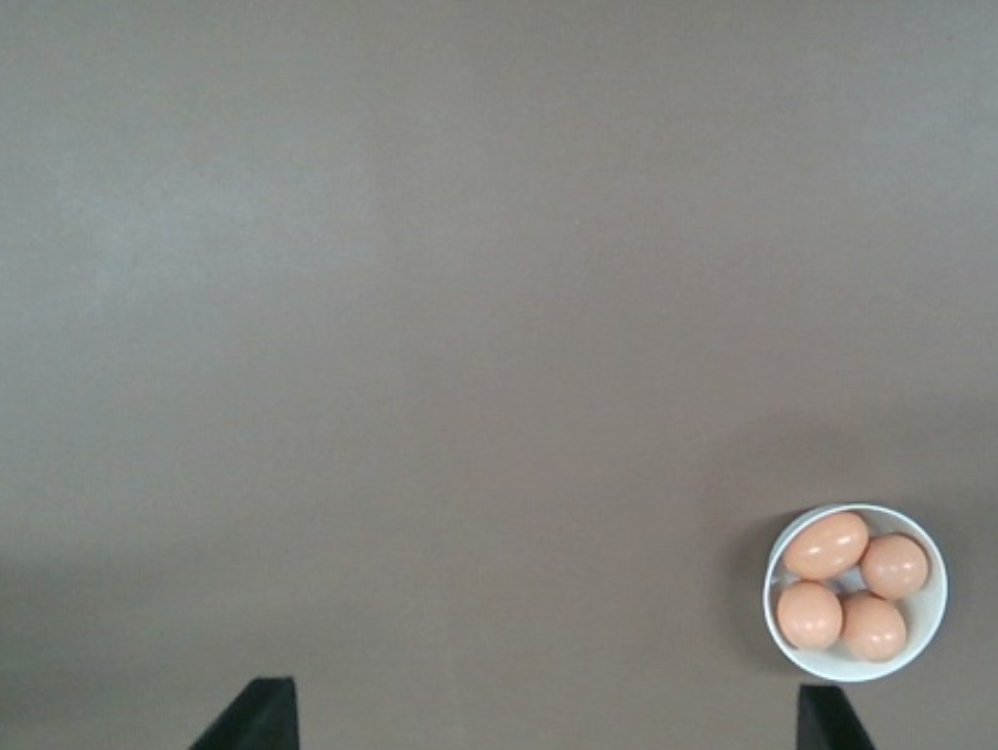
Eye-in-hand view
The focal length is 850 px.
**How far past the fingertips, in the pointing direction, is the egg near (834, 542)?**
37.2 centimetres.

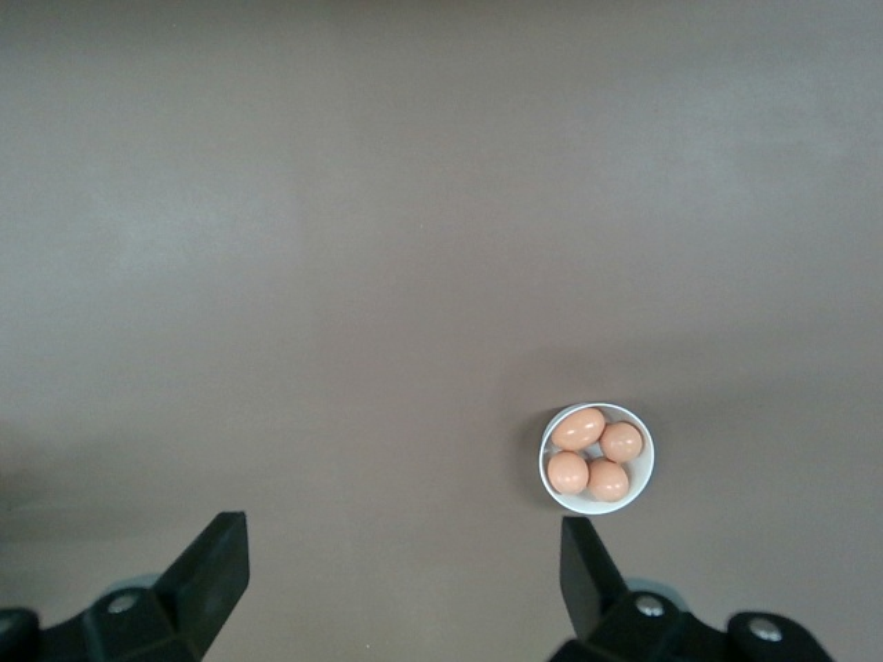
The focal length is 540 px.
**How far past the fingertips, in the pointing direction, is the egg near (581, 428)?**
37.2 centimetres.

